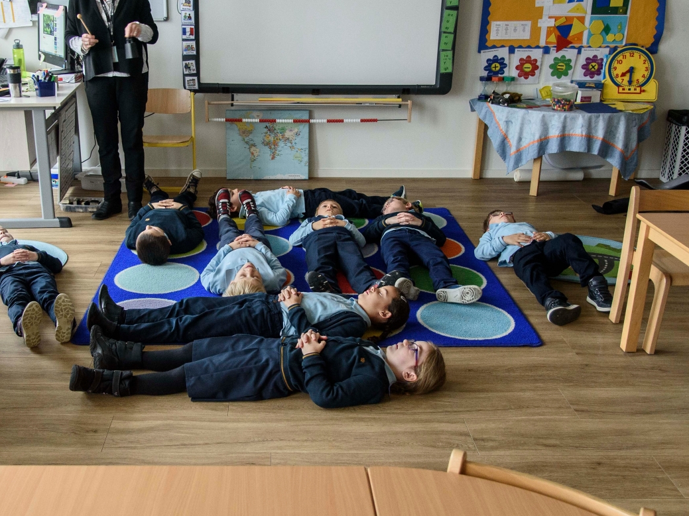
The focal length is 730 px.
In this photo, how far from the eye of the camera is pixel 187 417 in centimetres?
249

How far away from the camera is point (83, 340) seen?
2961mm

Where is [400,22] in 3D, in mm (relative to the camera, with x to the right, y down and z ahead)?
(387, -1682, 5261)

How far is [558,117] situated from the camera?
5.07 metres

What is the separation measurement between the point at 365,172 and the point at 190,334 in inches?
119

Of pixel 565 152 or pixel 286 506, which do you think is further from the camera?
pixel 565 152

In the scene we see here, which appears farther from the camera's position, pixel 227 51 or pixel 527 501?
pixel 227 51

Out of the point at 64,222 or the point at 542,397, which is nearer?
the point at 542,397

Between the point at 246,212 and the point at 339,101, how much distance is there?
1601 mm

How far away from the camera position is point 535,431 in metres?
2.57

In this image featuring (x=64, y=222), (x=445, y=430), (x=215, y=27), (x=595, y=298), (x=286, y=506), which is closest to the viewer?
(x=286, y=506)

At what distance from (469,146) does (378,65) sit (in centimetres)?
95

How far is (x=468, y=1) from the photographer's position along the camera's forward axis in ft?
17.5

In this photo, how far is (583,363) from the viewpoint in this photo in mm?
3046

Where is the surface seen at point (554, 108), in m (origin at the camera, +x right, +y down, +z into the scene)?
(1.42, -1.02, 5.18)

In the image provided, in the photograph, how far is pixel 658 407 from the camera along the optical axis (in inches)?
109

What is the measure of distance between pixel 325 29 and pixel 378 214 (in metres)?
1.64

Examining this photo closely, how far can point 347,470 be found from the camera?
51.8 inches

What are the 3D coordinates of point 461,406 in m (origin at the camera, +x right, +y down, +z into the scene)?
(0.41, 0.53, 2.69)

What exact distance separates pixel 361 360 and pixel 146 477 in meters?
1.46

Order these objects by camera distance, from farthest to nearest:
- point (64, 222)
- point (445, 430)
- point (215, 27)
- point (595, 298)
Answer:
point (215, 27) → point (64, 222) → point (595, 298) → point (445, 430)

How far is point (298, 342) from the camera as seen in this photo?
2.60 m

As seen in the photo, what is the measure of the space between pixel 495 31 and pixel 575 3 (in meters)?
0.58
